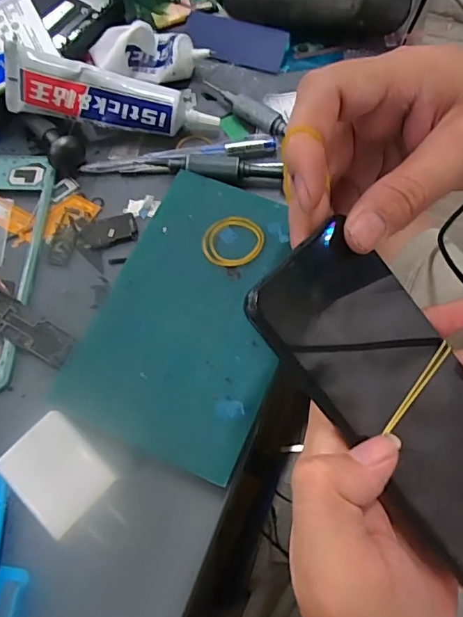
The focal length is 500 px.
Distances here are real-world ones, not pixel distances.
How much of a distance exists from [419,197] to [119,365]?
175 millimetres

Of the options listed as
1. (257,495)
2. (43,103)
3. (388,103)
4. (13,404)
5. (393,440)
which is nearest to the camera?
(393,440)

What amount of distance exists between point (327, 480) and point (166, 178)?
0.24 metres

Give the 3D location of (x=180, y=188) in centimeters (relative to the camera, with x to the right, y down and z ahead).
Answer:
(-3.2, -7.6, 31.6)

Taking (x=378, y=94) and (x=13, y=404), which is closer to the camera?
(x=378, y=94)

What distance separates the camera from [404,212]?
0.22 m

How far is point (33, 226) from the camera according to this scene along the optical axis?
1.075 ft

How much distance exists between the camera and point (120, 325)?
28.7 cm

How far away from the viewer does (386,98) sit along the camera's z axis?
0.21 metres

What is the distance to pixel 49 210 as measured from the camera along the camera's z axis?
332 millimetres

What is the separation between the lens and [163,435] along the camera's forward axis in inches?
10.16

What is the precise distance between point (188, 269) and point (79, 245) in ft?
0.26

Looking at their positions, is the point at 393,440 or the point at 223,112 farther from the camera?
the point at 223,112

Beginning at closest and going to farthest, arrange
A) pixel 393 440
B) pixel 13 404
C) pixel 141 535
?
pixel 393 440, pixel 141 535, pixel 13 404

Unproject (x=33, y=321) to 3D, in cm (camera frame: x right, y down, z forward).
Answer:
(-11.8, 0.7, 29.9)

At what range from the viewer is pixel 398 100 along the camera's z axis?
0.694 ft

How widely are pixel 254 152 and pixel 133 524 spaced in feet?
0.79

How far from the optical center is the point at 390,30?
365 millimetres

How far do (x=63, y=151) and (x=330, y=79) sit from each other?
204mm

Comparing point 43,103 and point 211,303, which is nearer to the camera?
point 211,303

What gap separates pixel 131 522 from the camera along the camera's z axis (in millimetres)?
250

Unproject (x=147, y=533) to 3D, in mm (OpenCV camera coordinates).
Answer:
(-42, 111, 250)

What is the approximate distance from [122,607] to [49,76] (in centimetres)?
31.2
